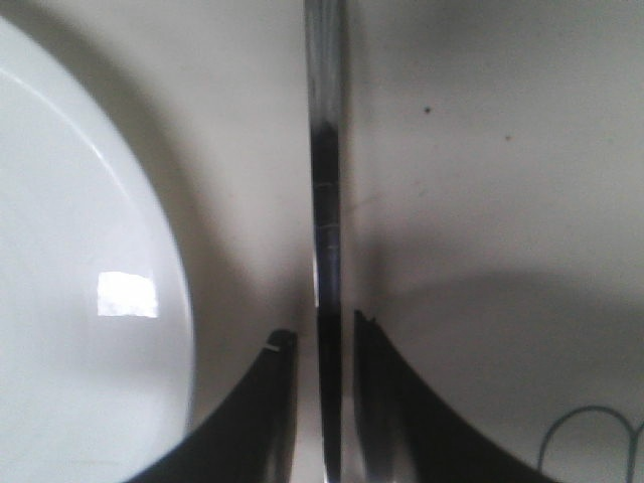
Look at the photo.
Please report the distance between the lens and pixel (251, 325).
13.3 centimetres
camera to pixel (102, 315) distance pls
13.1 centimetres
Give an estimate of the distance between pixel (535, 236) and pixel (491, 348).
3.1 centimetres
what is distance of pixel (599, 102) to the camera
12.4 centimetres
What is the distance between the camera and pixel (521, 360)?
13.2 centimetres
